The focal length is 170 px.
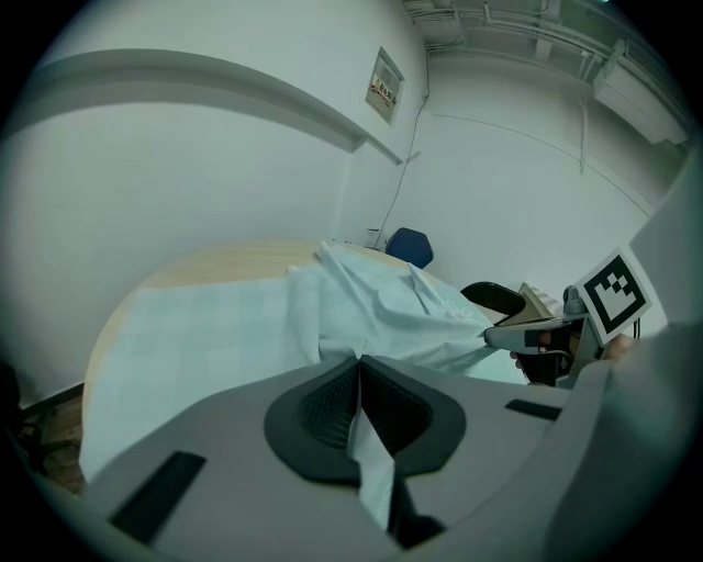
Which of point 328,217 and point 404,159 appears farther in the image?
point 404,159

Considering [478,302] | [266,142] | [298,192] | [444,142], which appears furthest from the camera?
[444,142]

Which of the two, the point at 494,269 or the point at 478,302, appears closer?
the point at 478,302

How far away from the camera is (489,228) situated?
1.25m

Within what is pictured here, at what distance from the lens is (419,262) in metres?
1.39

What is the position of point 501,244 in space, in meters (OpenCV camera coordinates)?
(1.387, -0.324, 1.223)

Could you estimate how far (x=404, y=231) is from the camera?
55.11 inches

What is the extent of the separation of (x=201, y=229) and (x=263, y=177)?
0.42m

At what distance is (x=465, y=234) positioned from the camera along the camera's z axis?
1.40m

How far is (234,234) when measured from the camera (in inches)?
30.13

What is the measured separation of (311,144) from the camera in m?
0.85

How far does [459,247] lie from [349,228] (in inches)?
42.89

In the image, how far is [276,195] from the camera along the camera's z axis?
33.82 inches

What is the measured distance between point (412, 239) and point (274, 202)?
3.618 feet

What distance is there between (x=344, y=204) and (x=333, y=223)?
0.18 metres

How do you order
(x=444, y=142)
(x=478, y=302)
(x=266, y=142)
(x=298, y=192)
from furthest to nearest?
(x=444, y=142)
(x=298, y=192)
(x=478, y=302)
(x=266, y=142)

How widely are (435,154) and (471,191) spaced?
0.51 metres

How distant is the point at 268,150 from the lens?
0.69 metres

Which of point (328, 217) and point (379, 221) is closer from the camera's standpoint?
point (328, 217)

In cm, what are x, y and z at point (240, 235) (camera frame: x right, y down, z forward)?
(-61.7, -23.9, 79.4)

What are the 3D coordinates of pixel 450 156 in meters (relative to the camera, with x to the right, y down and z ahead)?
(0.944, -1.180, 1.239)

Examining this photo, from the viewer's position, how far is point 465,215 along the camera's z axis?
4.422ft

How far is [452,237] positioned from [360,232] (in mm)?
911
